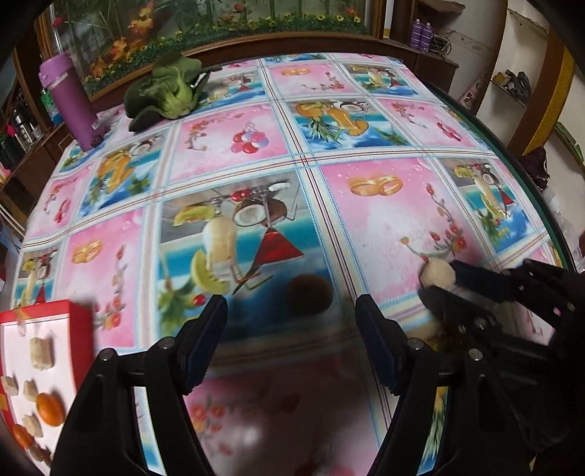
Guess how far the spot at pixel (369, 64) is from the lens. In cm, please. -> 33.2
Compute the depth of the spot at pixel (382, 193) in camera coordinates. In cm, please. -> 17.4
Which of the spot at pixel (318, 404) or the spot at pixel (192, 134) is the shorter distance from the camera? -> spot at pixel (318, 404)
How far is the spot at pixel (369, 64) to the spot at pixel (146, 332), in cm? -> 53.8
